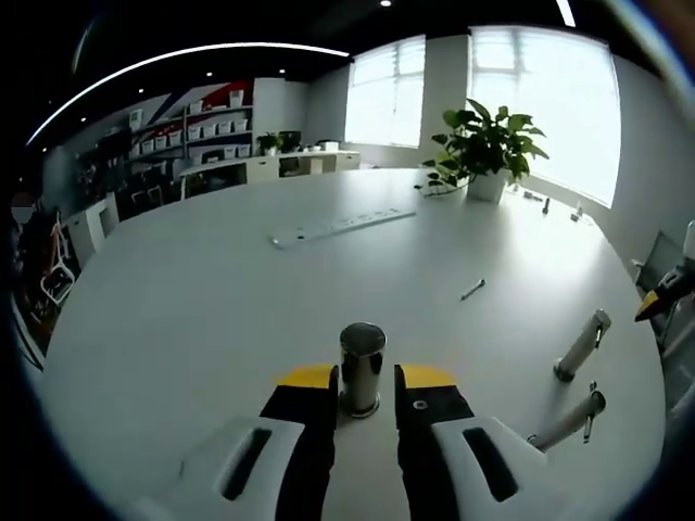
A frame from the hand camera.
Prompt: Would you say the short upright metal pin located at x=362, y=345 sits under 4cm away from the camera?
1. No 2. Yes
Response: 1. No

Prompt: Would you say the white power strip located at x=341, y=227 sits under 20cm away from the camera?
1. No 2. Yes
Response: 1. No

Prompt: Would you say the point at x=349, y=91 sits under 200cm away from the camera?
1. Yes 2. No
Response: 2. No

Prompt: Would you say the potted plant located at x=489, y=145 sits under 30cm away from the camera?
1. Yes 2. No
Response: 2. No

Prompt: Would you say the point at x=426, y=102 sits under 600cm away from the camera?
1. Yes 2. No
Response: 1. Yes

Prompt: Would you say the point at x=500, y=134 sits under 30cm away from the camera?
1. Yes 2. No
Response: 2. No

